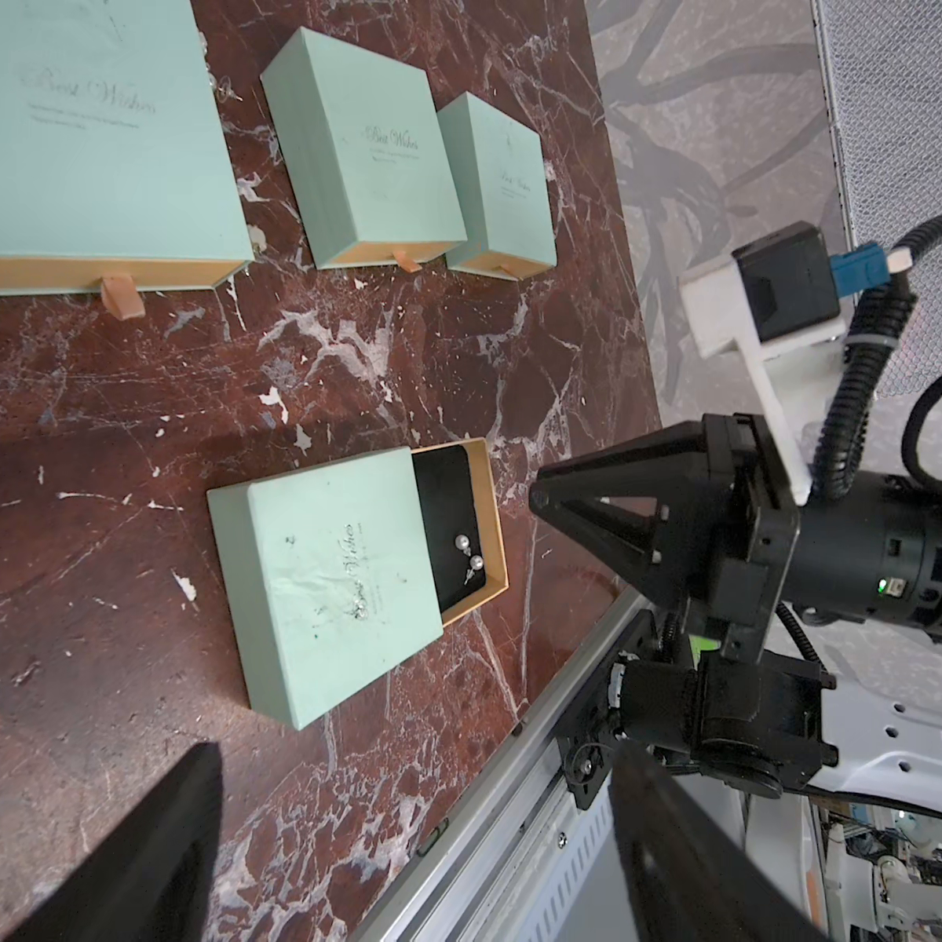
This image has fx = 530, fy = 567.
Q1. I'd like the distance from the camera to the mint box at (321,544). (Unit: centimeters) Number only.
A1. 21.7

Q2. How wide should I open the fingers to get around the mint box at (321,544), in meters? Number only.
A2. 0.097

